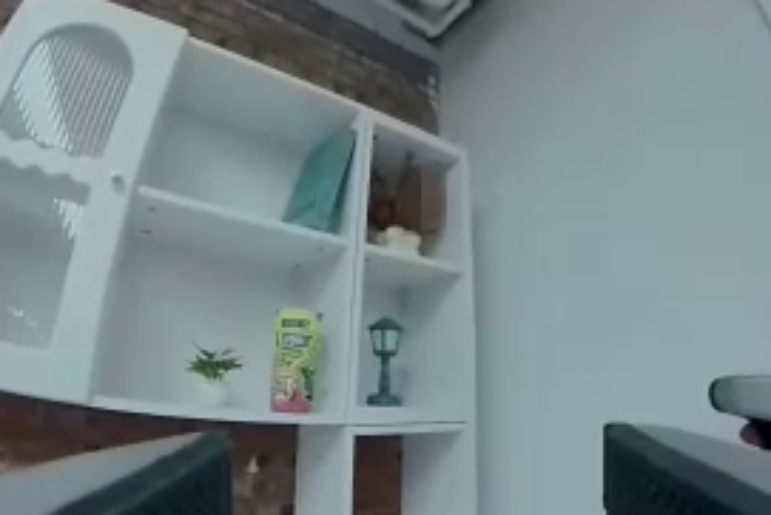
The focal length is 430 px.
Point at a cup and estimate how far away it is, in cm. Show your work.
Position in the image: (297, 362)
Opposite edges: (294, 414), (300, 309)
Size in pixels = √((300 − 294)² + (414 − 309)²) = 105 px
True size ≈ 17.7 cm
Distance from the camera = focal length × true size ÷ size in pixels = 430 × 17.7 ÷ 105 = 72.5 cm
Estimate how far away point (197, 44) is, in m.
0.732
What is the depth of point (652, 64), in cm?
93.1
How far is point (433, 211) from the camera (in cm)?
110.3
